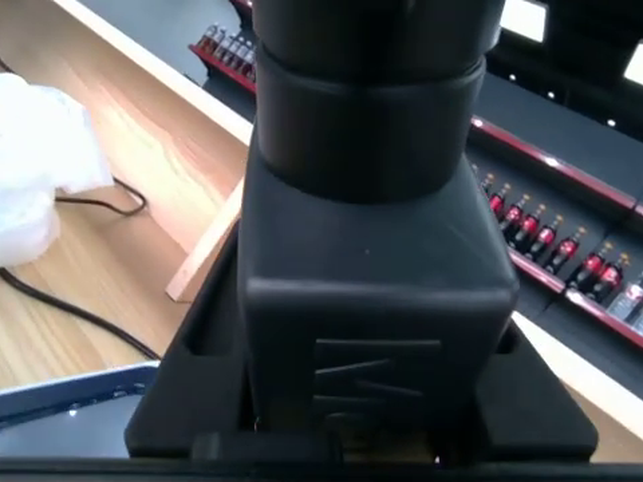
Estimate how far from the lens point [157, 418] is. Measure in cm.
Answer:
Around 6.5 cm.
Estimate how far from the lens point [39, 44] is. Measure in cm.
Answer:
Around 71.3 cm.
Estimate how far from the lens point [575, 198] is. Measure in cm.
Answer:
Around 166.3 cm.
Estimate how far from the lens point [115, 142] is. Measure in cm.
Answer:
Around 59.7 cm.
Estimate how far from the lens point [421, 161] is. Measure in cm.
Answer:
Around 6.5 cm.
